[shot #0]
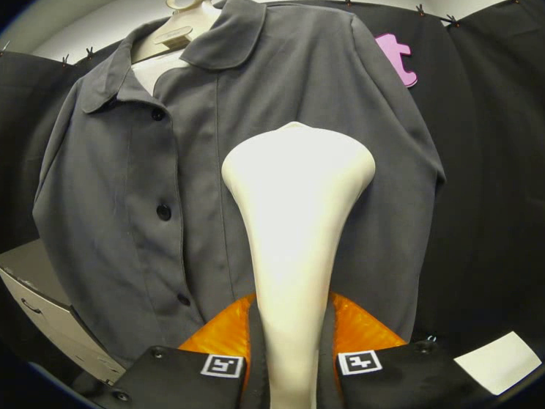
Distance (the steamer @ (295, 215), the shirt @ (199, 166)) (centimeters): 11.4
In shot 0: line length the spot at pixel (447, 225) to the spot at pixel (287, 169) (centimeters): 92.7
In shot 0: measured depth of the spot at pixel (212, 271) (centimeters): 20.5
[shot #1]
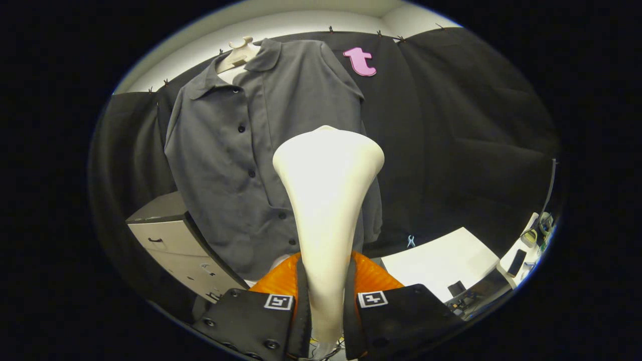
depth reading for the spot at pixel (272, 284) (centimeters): 8.2
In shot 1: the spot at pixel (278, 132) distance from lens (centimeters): 28.3
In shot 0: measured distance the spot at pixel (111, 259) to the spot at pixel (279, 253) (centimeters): 21.2
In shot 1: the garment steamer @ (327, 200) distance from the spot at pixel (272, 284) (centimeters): 7.8
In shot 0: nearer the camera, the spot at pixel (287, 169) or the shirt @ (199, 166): spot at pixel (287, 169)
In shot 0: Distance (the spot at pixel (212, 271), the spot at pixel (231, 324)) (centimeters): 10.9
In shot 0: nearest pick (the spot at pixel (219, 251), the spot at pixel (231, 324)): spot at pixel (231, 324)
